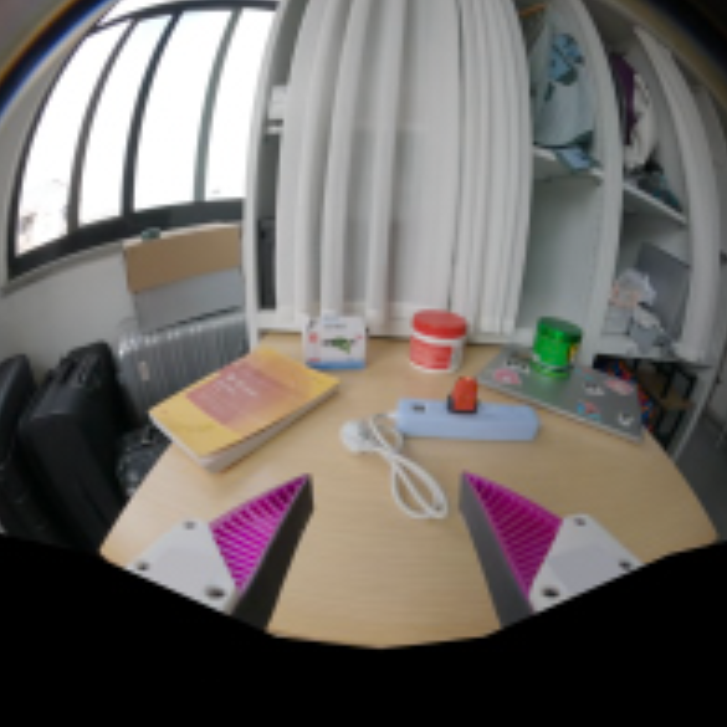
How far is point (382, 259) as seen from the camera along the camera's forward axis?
0.553 meters

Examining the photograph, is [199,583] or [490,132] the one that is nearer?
[199,583]

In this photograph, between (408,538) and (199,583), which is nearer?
(199,583)

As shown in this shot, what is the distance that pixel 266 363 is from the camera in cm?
50.4

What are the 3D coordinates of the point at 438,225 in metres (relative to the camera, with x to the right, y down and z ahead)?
(0.138, -0.258, 0.562)

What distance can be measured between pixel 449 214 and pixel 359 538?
1.730 feet

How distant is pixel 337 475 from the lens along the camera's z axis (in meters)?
0.336

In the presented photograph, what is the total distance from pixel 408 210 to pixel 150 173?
96.4 cm

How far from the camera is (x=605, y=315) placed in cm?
64.8

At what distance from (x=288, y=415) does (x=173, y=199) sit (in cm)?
102.8

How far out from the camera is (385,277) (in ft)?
1.884

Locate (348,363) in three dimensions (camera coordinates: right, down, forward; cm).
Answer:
(-2.5, 0.0, 54.9)

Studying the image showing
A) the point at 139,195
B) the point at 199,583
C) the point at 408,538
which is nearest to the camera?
the point at 199,583

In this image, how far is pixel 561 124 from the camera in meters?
0.539

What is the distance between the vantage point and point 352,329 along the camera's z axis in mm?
532

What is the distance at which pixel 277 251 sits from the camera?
0.542 metres

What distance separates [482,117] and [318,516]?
2.173 feet

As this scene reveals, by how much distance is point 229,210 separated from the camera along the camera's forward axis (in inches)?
40.81

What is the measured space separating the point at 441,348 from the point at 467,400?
0.166m

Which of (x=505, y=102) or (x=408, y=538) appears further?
(x=505, y=102)

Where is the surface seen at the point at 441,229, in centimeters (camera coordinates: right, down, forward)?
(14.2, -24.6, 55.2)

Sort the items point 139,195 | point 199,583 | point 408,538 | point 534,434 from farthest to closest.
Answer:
point 139,195, point 534,434, point 408,538, point 199,583

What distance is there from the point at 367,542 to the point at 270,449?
0.165 metres
